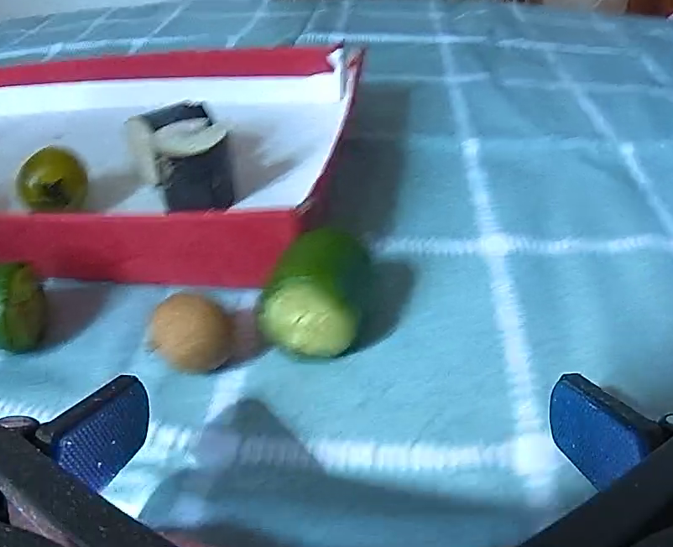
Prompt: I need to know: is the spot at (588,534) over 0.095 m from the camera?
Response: No.

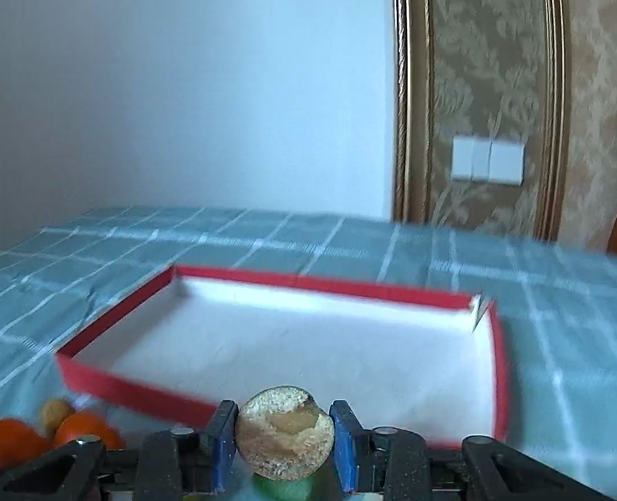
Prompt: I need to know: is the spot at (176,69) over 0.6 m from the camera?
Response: Yes.

